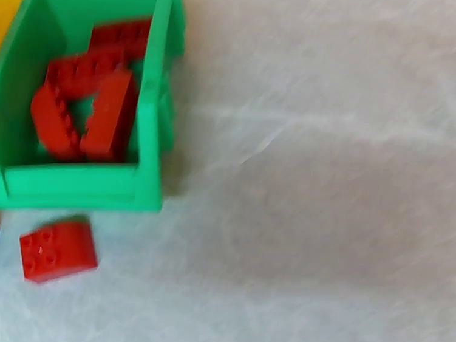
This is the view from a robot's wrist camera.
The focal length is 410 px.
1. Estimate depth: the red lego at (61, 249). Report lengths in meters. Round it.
Seen from the camera, the red lego at (61, 249) lies at a depth of 0.25 meters.
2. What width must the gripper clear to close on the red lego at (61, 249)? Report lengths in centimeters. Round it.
The physical width of the red lego at (61, 249) comes out to 3 centimeters.
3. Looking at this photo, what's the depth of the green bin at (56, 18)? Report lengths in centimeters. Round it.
Looking through the camera, the green bin at (56, 18) is about 29 centimeters away.
